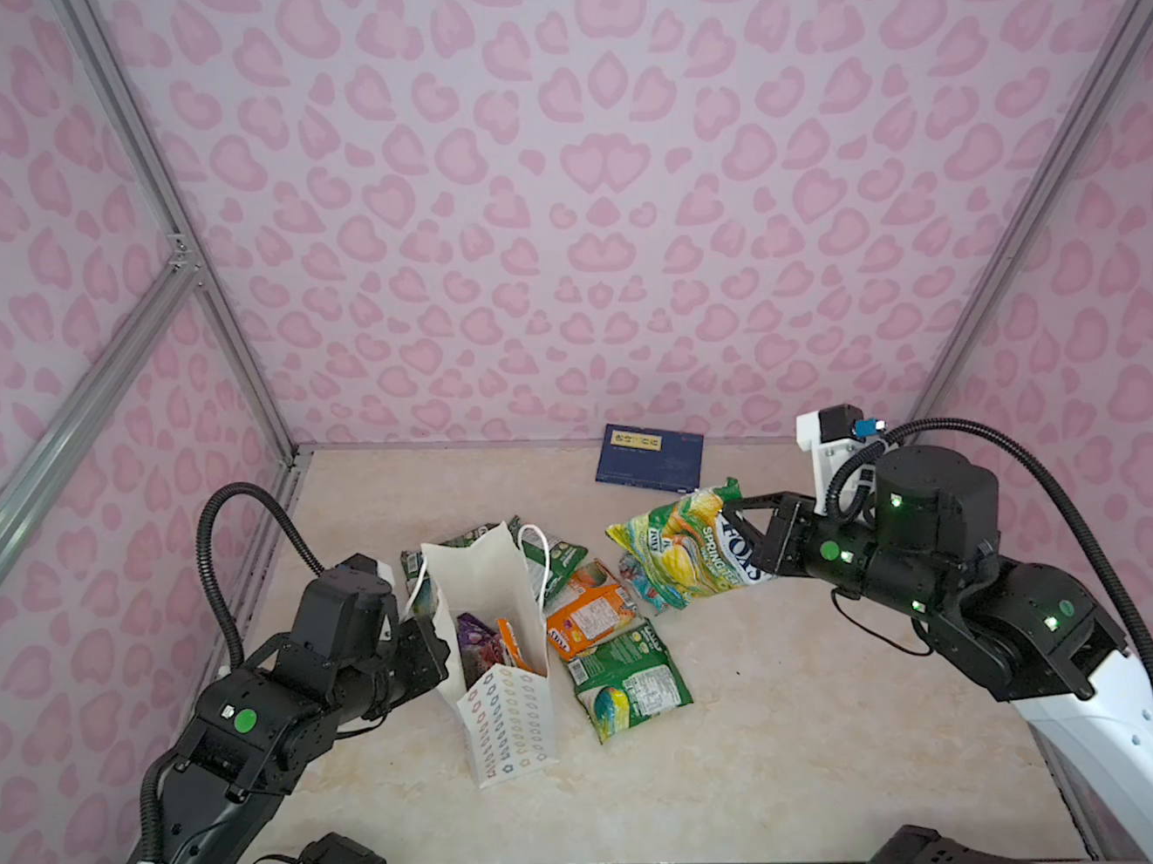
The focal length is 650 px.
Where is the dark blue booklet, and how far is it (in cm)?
(653, 459), 120.6 cm
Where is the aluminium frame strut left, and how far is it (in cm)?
(174, 271), 90.2 cm
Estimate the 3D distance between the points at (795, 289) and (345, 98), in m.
0.696
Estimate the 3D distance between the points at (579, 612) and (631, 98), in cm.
69.5
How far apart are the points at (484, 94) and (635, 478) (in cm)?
63.3
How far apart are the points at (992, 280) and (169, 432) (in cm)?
123.9
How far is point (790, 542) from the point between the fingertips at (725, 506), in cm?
10.9
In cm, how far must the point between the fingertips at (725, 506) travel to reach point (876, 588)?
16.8
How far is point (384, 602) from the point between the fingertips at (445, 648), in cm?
19.9
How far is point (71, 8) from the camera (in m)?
0.710
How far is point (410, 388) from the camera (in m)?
1.161
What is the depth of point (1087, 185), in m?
0.853
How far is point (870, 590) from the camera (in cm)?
49.4
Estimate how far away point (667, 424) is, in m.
1.225
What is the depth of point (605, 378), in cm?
115.3
